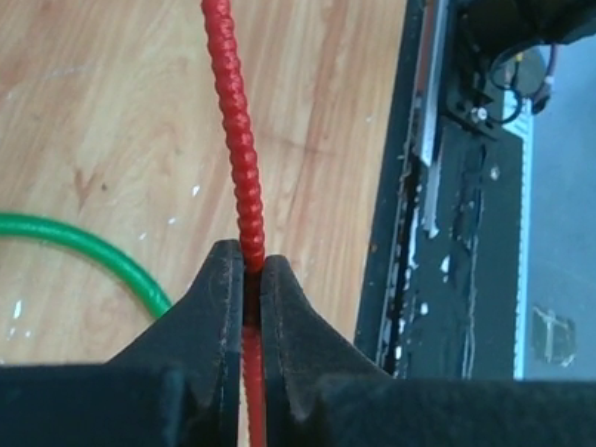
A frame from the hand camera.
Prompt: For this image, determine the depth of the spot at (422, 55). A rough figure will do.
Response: 55 cm.

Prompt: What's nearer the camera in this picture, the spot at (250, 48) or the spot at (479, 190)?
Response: The spot at (250, 48).

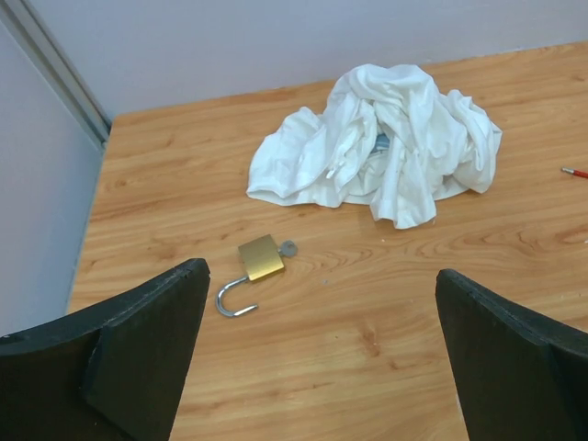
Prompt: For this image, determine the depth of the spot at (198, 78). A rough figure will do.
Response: 61 cm.

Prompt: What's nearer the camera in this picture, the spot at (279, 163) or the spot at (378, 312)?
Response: The spot at (378, 312).

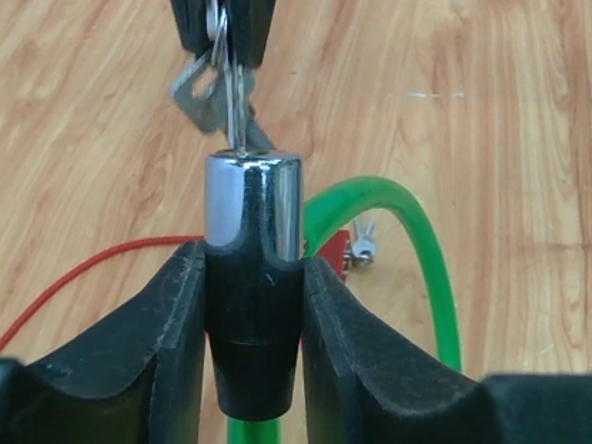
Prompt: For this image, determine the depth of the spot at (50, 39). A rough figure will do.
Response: 60 cm.

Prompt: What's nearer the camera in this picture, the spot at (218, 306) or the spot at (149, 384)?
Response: The spot at (149, 384).

